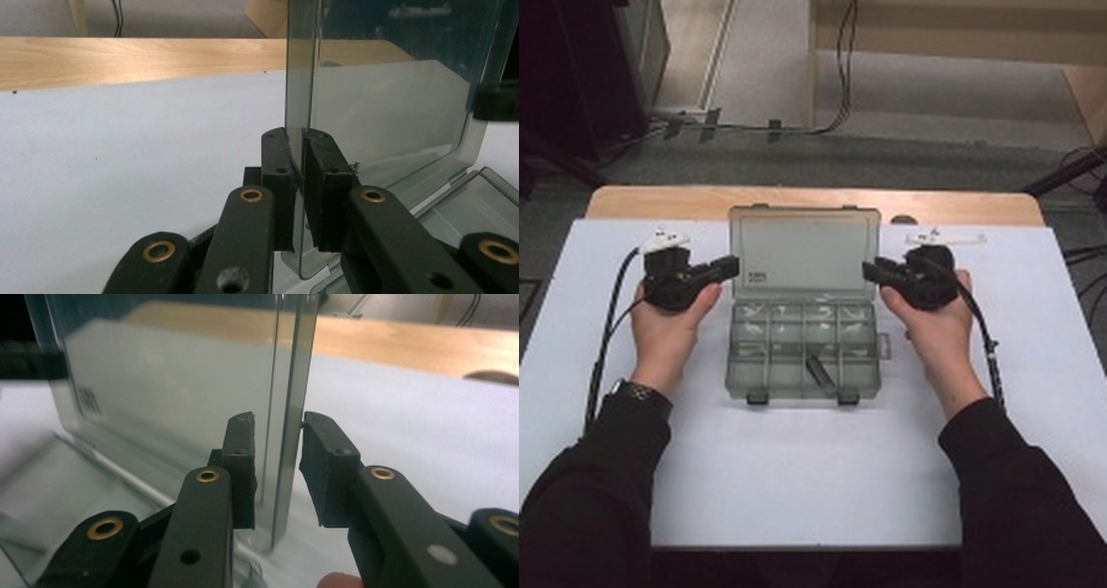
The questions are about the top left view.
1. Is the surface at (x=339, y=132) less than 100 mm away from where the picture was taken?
No
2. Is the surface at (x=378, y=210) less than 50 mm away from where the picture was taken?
No
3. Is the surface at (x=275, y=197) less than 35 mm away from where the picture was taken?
No
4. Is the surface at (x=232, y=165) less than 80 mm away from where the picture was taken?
No
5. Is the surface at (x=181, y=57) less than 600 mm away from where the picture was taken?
Yes
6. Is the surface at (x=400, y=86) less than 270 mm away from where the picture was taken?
Yes
